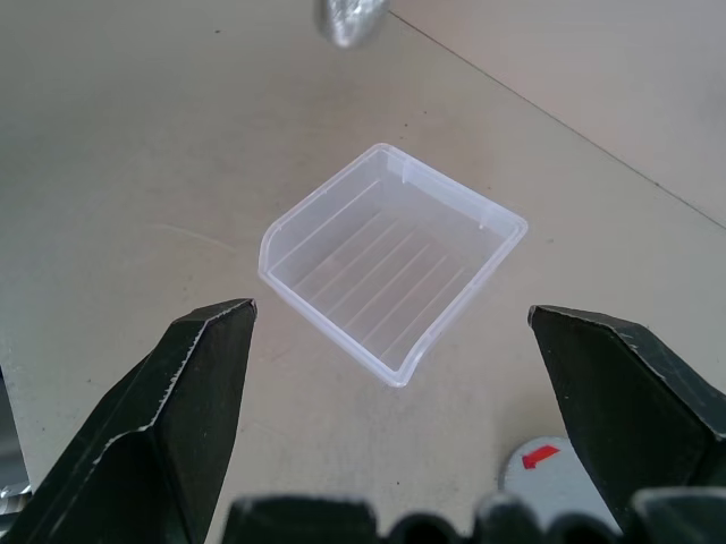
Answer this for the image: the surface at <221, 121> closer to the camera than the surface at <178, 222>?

no

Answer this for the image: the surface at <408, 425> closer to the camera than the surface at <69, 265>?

yes

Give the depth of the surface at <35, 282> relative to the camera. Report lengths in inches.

10.1 inches

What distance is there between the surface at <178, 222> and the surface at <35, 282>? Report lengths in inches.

3.4 inches

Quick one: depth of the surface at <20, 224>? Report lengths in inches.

11.0 inches

